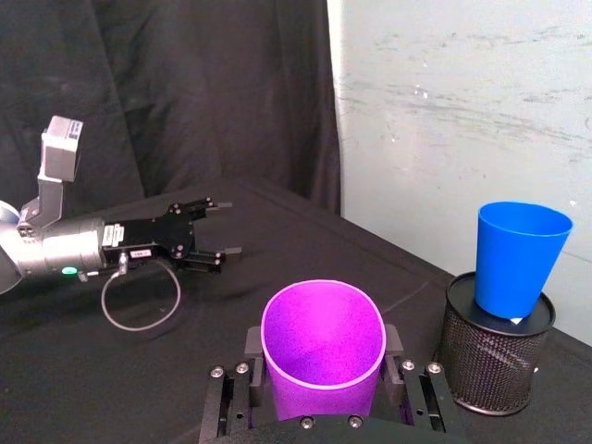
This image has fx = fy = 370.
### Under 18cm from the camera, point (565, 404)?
no

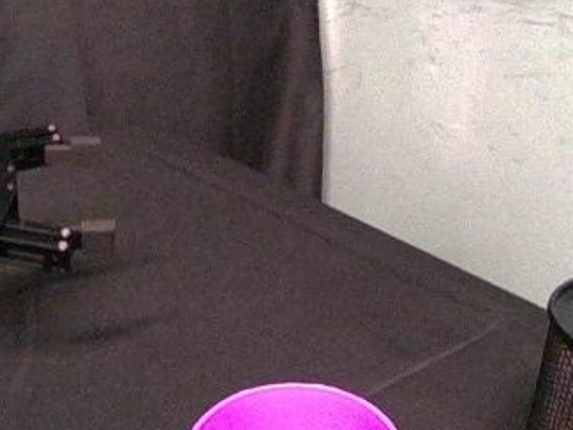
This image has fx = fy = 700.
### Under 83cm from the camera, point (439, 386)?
yes

